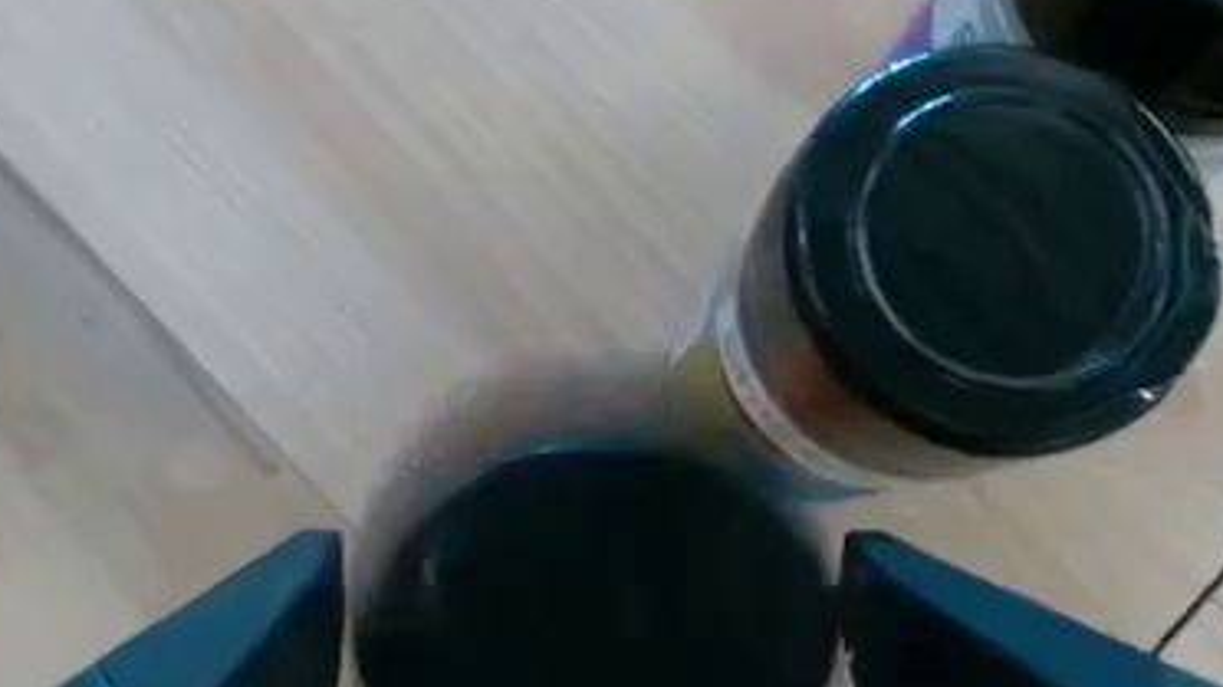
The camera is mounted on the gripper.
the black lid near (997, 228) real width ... 1.7 inches
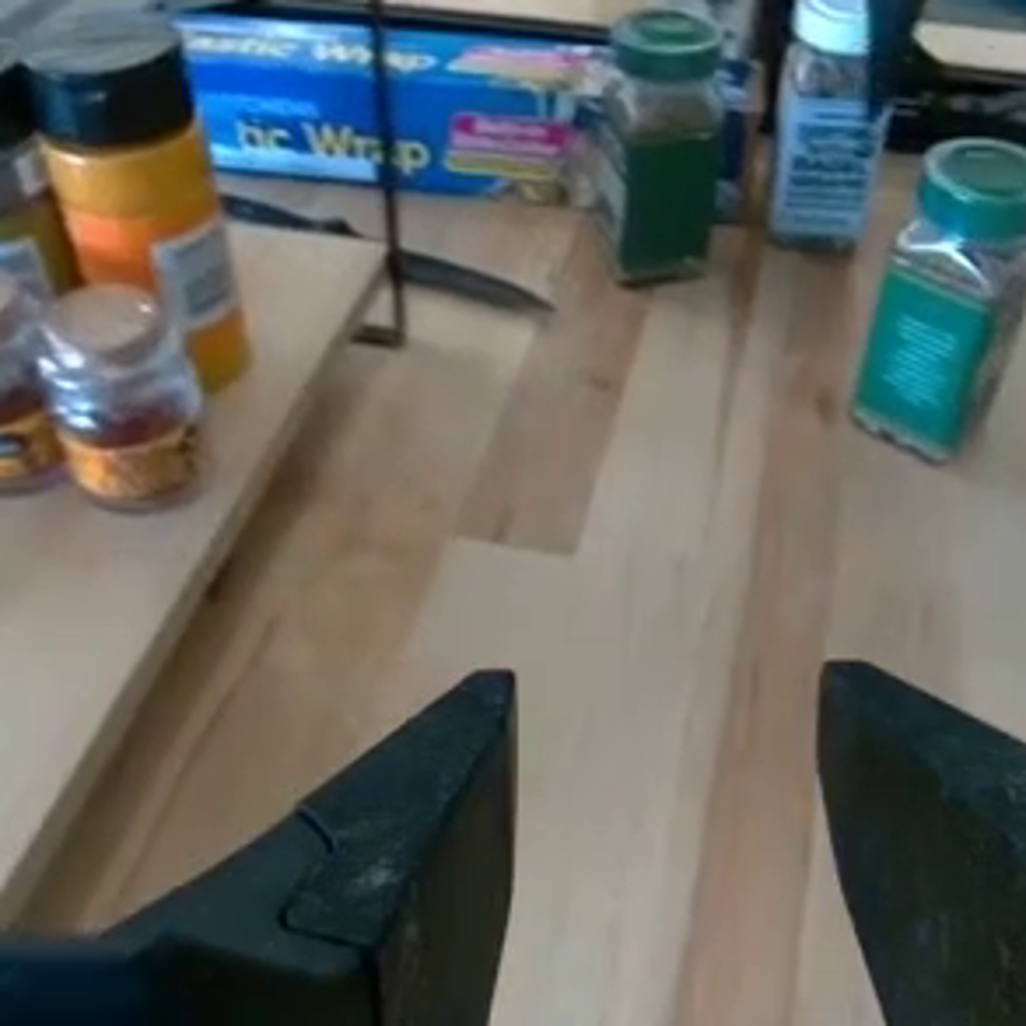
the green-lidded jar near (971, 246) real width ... 1.9 inches
